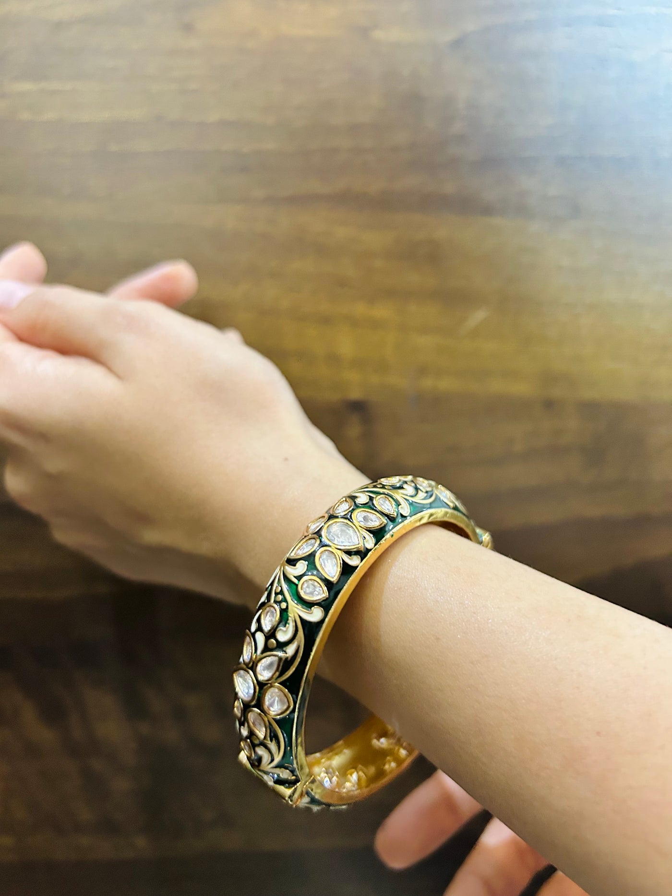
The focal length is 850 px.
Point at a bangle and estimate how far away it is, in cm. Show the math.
Location: (308, 632)
Opposite edges: (279, 793), (383, 478)
Size in the image = sqrt((383 - 279)^2 + (793 - 478)^2) = 332 px
Real size: about 6.5 cm
Depth = focal length * real size / size in the image = 850 * 6.5 / 332 = 16.6 cm
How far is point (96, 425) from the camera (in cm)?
21.7
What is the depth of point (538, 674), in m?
0.151
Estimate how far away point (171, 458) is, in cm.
21.5
